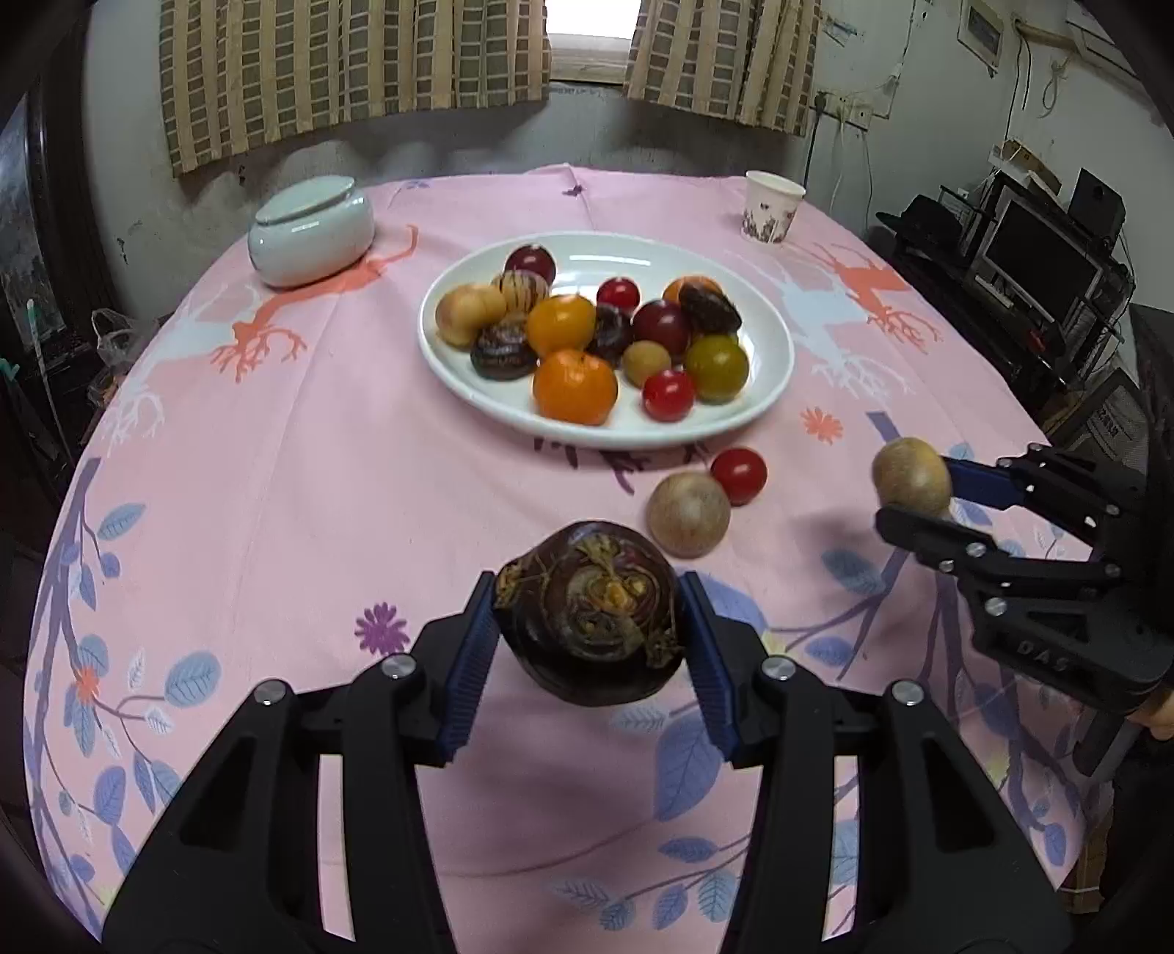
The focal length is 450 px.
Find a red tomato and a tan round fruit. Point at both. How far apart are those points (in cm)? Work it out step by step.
Red tomato: at (735, 468), depth ~ 22.2 cm
Tan round fruit: at (910, 475), depth ~ 14.6 cm
Difference across the image ~ 5.4 cm
Depth difference = 22.2 - 14.6 = 7.6 cm
Total distance = sqrt(difference across the image**2 + depth difference**2) = sqrt(5.4**2 + 7.6**2) = 9.3 cm
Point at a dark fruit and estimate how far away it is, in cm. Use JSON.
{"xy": [580, 607], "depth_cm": 9.6}
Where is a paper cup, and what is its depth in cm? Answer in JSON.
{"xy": [772, 197], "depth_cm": 40.4}
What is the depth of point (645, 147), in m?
0.908
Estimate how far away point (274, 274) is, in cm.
32.6
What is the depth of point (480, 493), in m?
0.226
